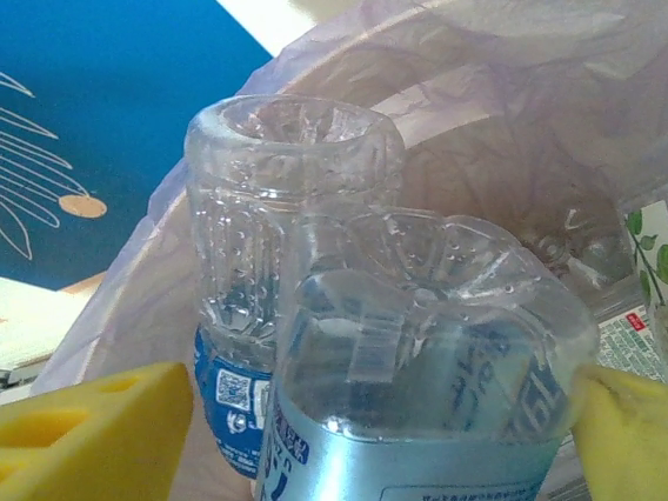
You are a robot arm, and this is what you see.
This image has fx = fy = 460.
**Question:** As seen in the frame, on which horizontal side of the bin at (526, 65) are the fingertips?
A: left
B: right
**Answer:** A: left

**Question:** With the blue label at (233, 391) as the reference, is the bin at (526, 65) down or up on screen?
A: up
B: down
**Answer:** A: up

**Question:** With the blue label at (233, 391) as the reference, is the bin at (526, 65) to its left or right in the image?
A: left
B: right
**Answer:** B: right

